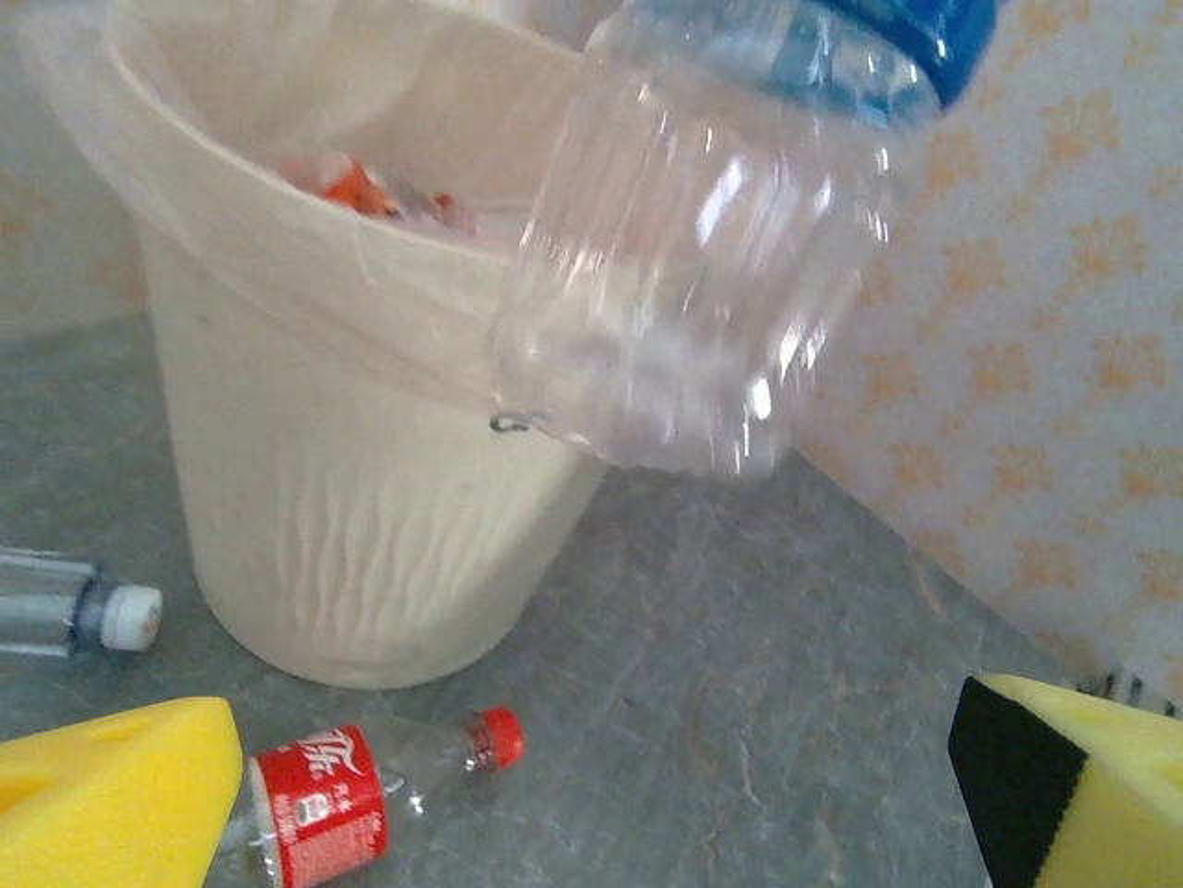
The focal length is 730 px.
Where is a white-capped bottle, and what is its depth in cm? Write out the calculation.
Position in the image: (74, 615)
Edges: (76, 653), (82, 561)
Apparent span = √((82 - 76)² + (653 - 561)²) = 92 px
True span ≈ 4.5 cm
Depth = focal length × true span / apparent span = 730 × 4.5 / 92 = 35.7 cm
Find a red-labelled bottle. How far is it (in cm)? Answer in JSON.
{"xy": [342, 800], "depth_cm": 31.7}
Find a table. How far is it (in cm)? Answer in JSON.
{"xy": [777, 666], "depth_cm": 52.5}
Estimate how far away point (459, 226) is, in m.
0.353
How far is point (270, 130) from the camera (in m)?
0.368
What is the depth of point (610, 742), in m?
0.441
